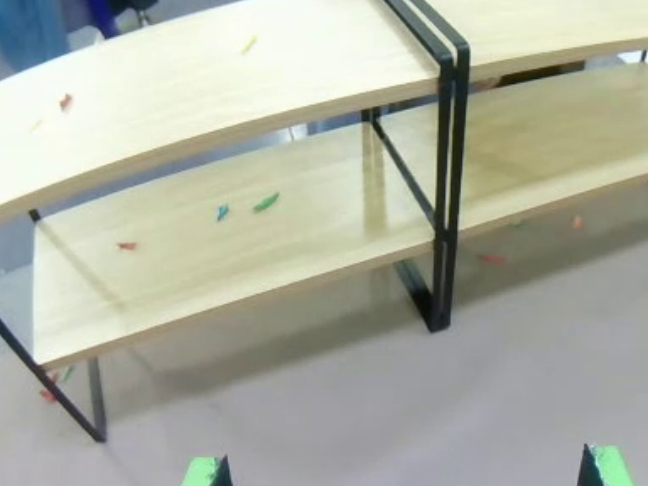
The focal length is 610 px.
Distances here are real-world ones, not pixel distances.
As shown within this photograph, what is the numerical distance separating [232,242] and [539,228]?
414 millimetres

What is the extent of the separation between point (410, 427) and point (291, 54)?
39.1 centimetres

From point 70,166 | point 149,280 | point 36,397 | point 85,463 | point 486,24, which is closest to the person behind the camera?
point 70,166

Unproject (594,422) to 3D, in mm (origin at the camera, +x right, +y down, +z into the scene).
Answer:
(289, 191, 592)

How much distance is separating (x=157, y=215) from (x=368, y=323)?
0.270 meters

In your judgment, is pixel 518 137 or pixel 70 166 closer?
pixel 70 166

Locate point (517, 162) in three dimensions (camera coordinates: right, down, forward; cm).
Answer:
(20.4, -8.8, 62.8)

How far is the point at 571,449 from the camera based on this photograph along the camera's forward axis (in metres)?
0.576

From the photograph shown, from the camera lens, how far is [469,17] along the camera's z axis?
0.493m

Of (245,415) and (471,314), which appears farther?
(471,314)

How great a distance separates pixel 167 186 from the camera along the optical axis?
662 mm

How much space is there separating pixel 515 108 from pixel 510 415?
355mm

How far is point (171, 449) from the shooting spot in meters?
0.630

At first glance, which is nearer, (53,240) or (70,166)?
(70,166)

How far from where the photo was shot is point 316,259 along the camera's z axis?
0.571m

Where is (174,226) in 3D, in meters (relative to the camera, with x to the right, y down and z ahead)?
(-0.154, -0.018, 0.621)

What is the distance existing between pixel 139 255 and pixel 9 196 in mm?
202

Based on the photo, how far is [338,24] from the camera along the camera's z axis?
0.498m

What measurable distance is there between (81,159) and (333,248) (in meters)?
0.252

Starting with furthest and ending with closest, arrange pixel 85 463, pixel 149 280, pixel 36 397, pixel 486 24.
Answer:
pixel 36 397 → pixel 85 463 → pixel 149 280 → pixel 486 24

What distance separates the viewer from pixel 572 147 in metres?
0.640

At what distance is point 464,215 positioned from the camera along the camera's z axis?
58.6cm

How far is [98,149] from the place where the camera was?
0.426 meters
